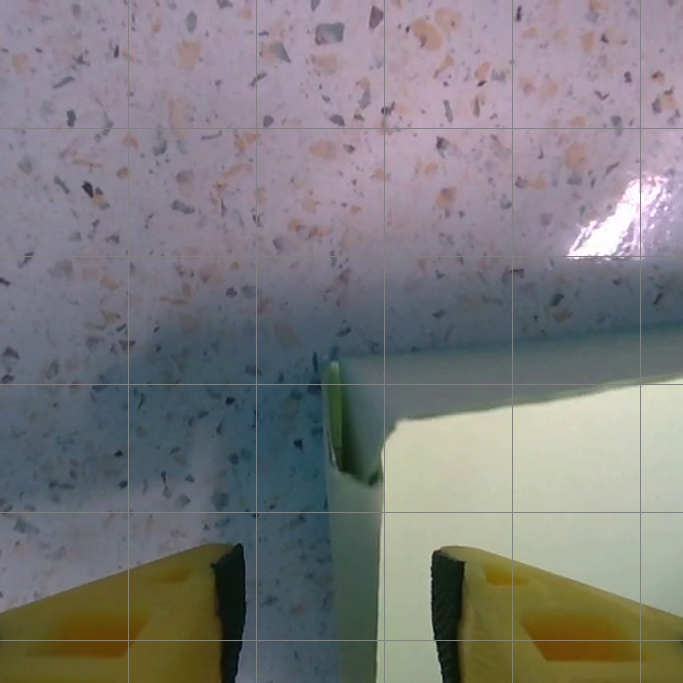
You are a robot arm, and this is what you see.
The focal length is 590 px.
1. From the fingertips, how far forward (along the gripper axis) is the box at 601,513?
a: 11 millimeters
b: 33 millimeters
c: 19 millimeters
b
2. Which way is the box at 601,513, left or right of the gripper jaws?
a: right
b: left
a
